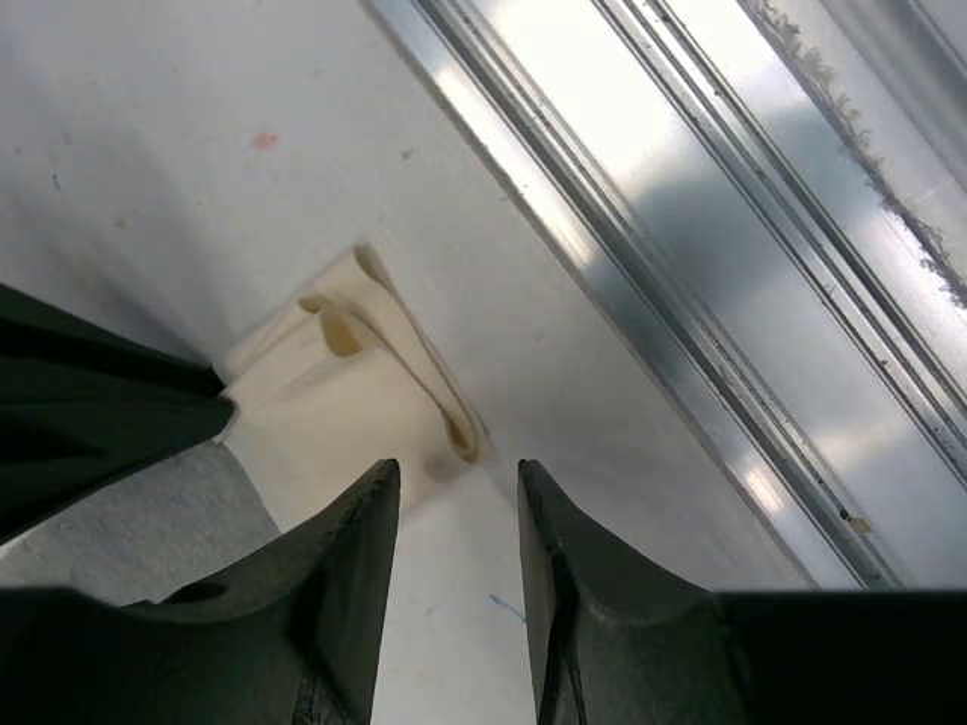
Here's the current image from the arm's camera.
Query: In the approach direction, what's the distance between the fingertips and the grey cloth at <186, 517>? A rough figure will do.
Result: Roughly 0.03 m ahead of the tips.
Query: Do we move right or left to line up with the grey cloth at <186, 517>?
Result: I'd say left.
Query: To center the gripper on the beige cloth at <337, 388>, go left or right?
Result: Left, I think.
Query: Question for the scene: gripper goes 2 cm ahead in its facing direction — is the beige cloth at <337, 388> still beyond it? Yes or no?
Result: yes
